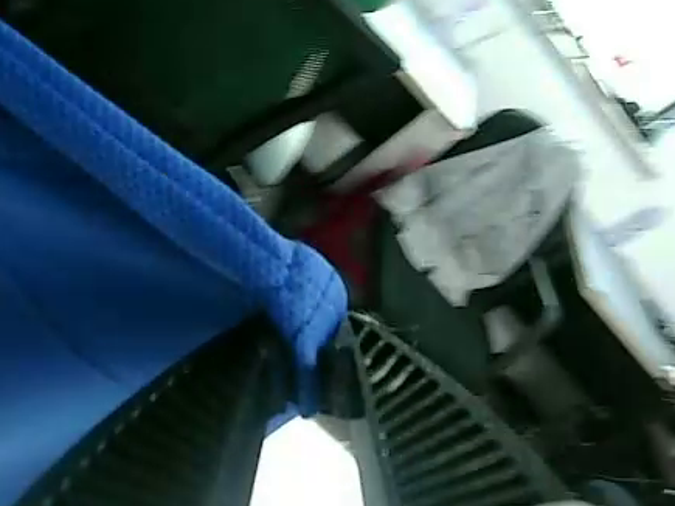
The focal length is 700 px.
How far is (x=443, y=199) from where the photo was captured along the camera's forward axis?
5.843ft

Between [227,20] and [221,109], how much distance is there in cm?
11.4

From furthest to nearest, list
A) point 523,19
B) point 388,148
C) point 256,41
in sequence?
point 523,19
point 388,148
point 256,41

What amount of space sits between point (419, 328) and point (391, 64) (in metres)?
1.011

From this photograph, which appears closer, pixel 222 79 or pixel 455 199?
pixel 222 79

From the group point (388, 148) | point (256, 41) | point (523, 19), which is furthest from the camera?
point (523, 19)

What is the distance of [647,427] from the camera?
193.1cm

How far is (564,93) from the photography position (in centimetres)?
241.7

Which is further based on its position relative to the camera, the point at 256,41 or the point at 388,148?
the point at 388,148

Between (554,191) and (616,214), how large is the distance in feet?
3.406

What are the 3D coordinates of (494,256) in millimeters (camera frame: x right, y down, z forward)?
(406, 10, 1798)

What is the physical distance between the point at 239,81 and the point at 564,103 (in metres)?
1.888

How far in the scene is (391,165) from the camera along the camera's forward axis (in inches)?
68.57

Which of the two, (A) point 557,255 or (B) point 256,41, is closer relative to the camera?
(B) point 256,41

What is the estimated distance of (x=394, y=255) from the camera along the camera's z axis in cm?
178.7

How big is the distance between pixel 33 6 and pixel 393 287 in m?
1.054

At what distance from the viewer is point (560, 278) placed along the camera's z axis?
1.868 meters

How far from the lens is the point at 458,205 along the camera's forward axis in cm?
177.7

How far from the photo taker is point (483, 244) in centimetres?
179.8

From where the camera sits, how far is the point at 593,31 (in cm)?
236.3

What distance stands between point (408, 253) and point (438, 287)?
129 millimetres

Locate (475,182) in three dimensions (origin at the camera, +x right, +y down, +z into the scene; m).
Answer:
(0.348, -0.178, 1.742)

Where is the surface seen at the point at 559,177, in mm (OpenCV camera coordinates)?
(539, -183, 1676)
